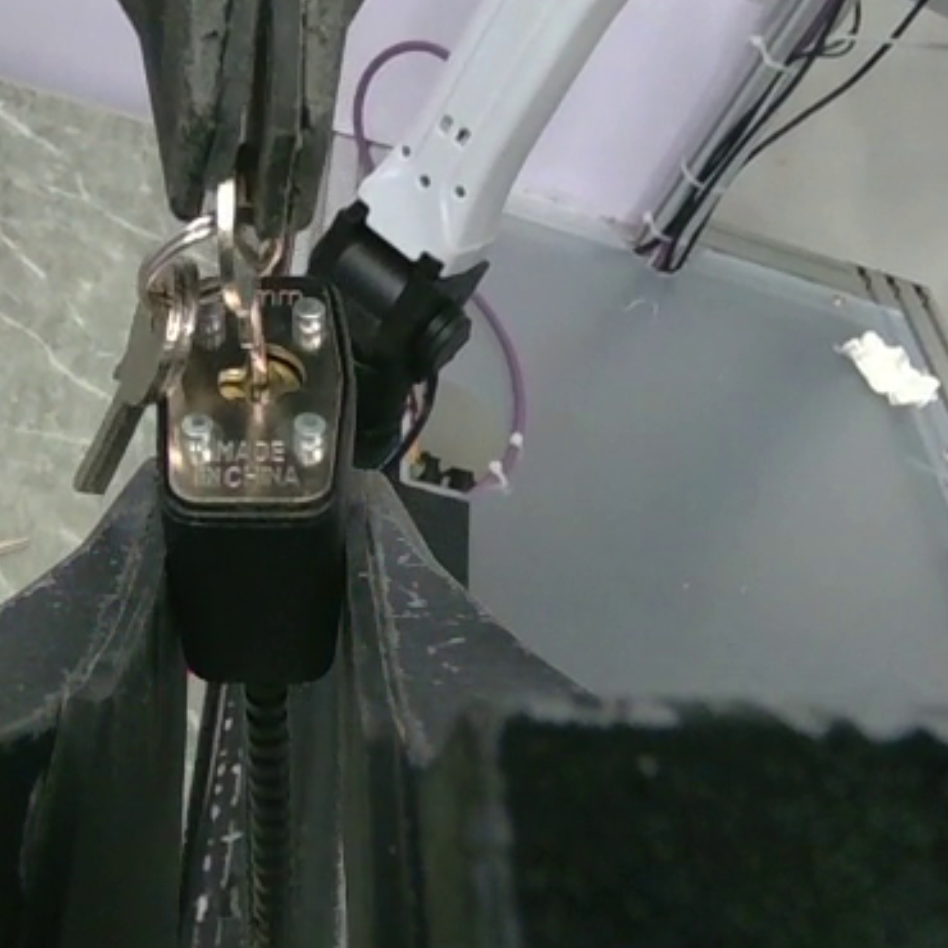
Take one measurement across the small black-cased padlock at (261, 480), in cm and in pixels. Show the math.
True size ≈ 1.9 cm
Endpoints: (162, 480), (349, 480)
Size in the image = 349 - 162 = 187 px
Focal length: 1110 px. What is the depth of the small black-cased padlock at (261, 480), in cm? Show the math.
Depth = focal length * true size / size in the image = 1110 * 1.9 / 187 = 11.3 cm
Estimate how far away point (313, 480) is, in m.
0.11
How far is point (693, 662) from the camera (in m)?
0.62
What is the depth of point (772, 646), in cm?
64.9
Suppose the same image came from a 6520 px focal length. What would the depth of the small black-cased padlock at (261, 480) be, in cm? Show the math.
Depth = focal length * true size / size in the image = 6520 * 1.9 / 187 = 66.2 cm
